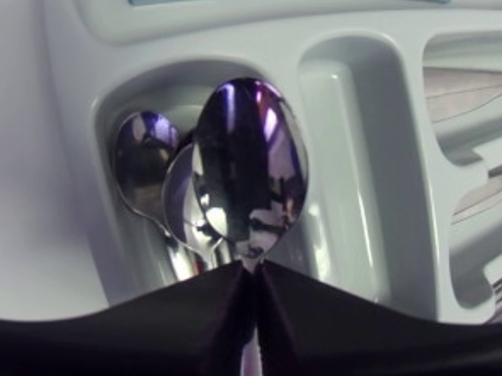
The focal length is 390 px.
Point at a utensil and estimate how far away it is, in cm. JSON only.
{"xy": [460, 89], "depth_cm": 19.1}
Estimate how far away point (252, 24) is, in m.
0.117
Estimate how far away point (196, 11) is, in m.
0.149
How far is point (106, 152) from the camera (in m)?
0.112
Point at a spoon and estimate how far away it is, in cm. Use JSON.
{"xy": [251, 152], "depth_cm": 10.3}
